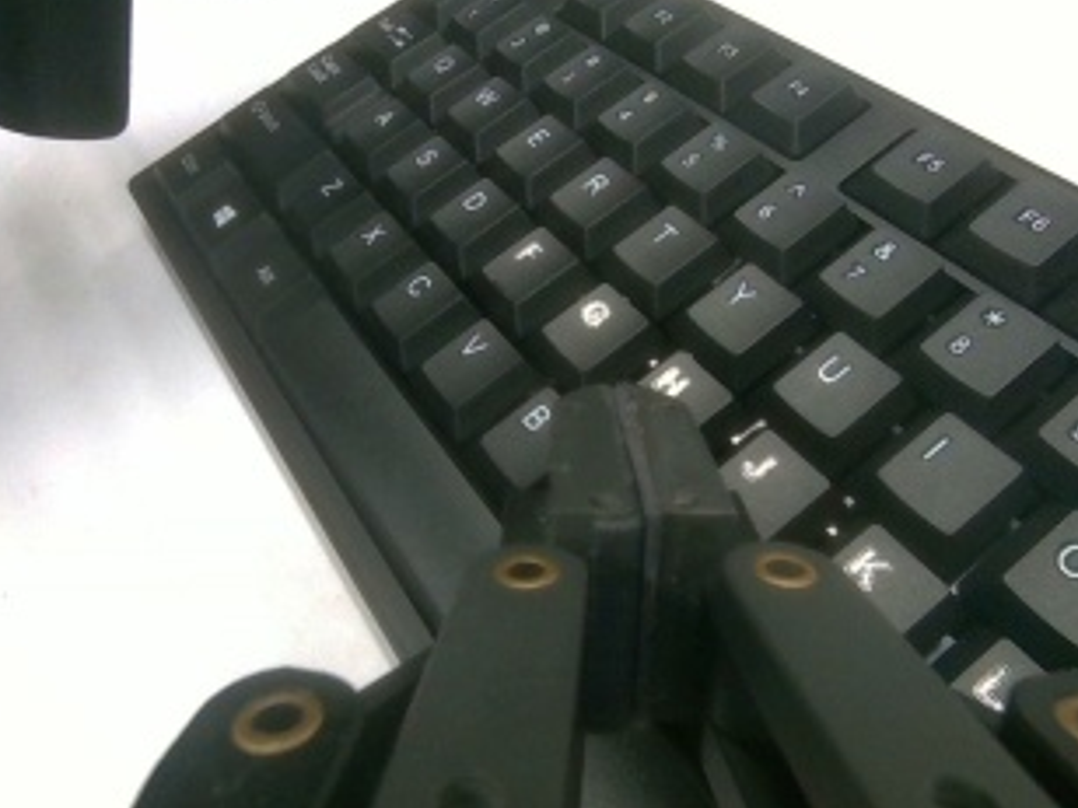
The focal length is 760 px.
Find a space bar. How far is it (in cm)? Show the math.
Pixel: (428, 522)
Edge pixels: (337, 477), (423, 423)
Size in the image = √((423 - 337)² + (477 - 423)²) = 102 px
Real size ≈ 1.7 cm
Depth = focal length × real size / size in the image = 760 × 1.7 / 102 = 12.7 cm
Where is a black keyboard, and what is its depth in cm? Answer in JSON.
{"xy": [565, 190], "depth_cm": 14.1}
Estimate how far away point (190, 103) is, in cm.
22.0
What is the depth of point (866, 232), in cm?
12.5
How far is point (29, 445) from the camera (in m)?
0.165
